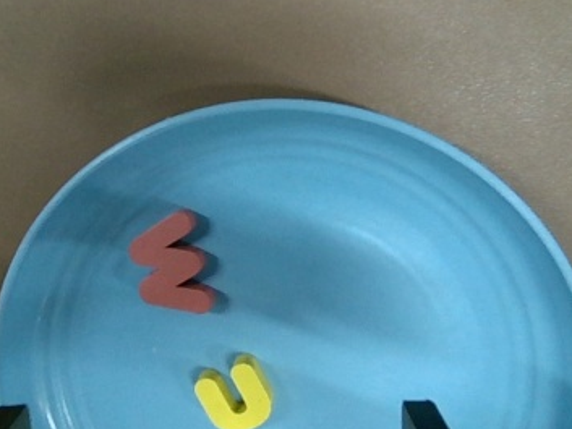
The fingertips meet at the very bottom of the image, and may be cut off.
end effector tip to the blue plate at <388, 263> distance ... 8 cm.
